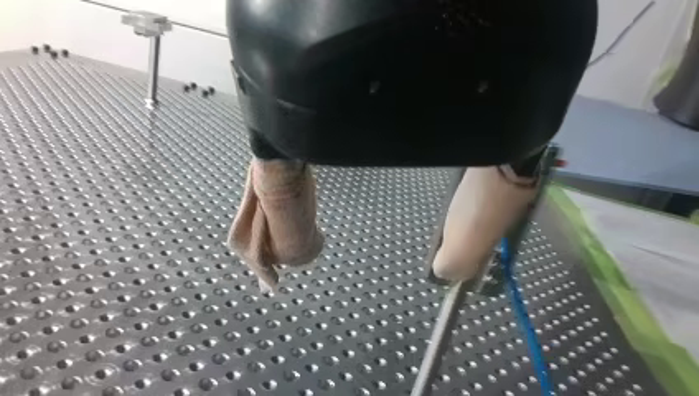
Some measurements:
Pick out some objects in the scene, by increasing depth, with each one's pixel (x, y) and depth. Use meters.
metal post: [454, 297], 0.203 m
metal rod: [440, 335], 0.212 m
green tape: [670, 363], 0.392 m
metal post: [150, 25], 0.594 m
metal rod: [150, 99], 0.678 m

